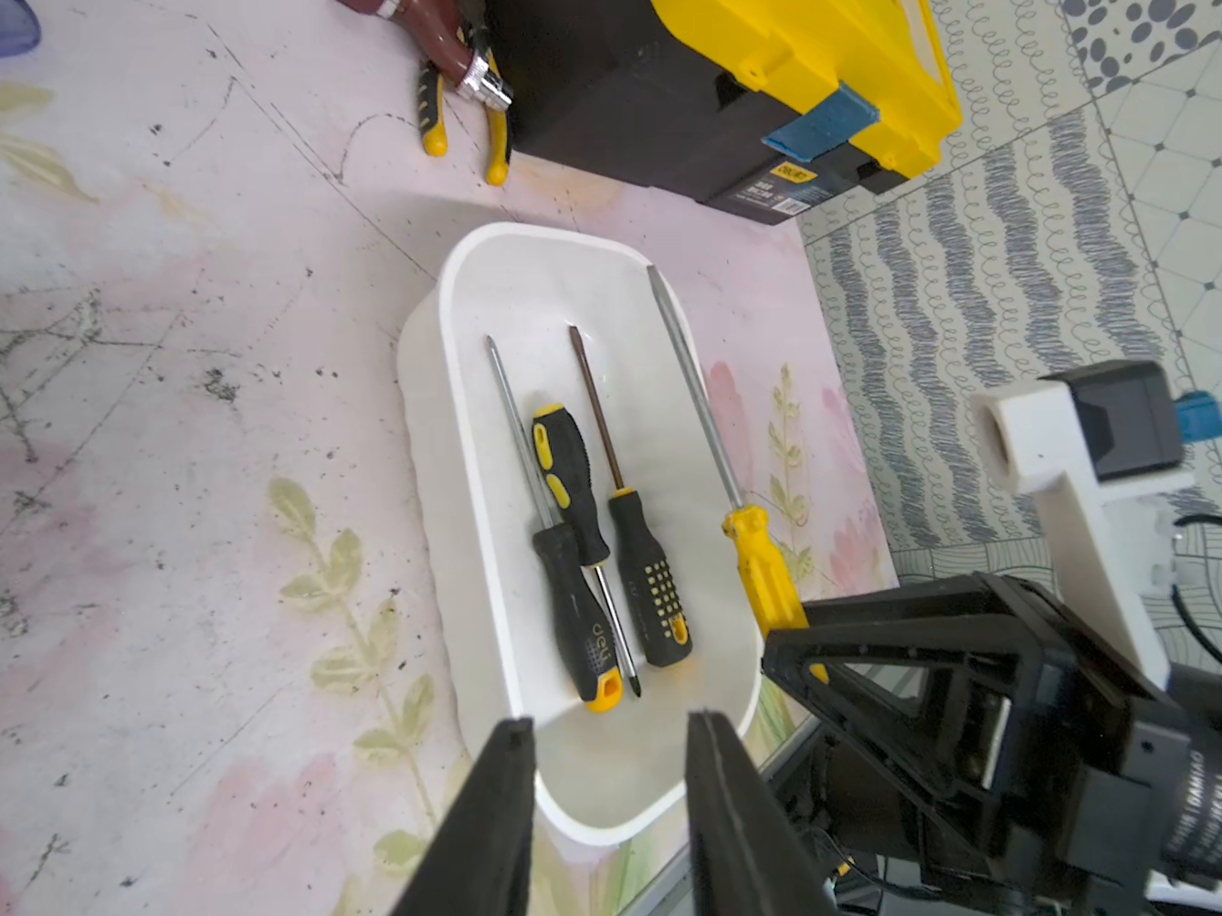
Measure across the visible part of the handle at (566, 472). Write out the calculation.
Real span ≈ 8.4 cm
Endpoints: (548, 406), (592, 565)
Span in the image = √((592 − 548)² + (565 − 406)²) = 165 px
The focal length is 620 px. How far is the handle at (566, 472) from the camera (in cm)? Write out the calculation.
Depth = focal length × real span ÷ span in the image = 620 × 8.4 ÷ 165 = 31.6 cm
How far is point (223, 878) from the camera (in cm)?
20.6
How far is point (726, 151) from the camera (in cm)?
43.8
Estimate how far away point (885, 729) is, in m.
0.213
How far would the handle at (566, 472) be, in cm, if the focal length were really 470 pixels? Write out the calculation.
Depth = focal length × real span ÷ span in the image = 470 × 8.4 ÷ 165 = 23.9 cm
